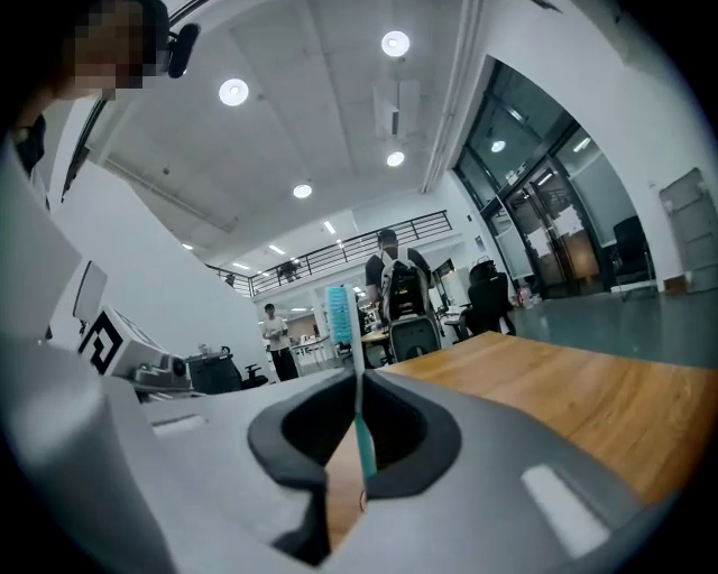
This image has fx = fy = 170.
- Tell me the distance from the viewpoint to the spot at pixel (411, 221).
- Looks like 215.0in.
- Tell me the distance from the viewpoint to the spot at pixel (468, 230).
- Looks like 180.1in.
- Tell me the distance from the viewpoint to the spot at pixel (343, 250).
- Looks like 220.8in.
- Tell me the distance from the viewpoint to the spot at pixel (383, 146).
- Looks like 167.9in.
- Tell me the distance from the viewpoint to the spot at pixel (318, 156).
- Looks like 162.8in.
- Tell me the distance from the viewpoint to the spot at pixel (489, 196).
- Looks like 141.2in.
